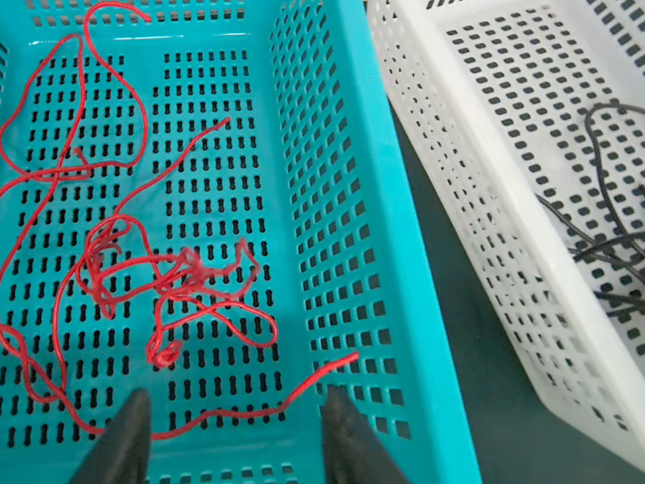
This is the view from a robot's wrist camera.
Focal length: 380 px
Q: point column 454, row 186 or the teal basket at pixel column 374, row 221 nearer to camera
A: the teal basket at pixel column 374, row 221
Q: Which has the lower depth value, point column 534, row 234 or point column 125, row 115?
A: point column 534, row 234
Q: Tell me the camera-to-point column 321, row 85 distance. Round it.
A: 9 inches
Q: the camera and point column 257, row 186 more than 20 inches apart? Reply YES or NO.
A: NO
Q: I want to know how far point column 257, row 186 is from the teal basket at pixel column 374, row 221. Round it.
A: 5 inches
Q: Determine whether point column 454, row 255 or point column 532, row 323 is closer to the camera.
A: point column 532, row 323
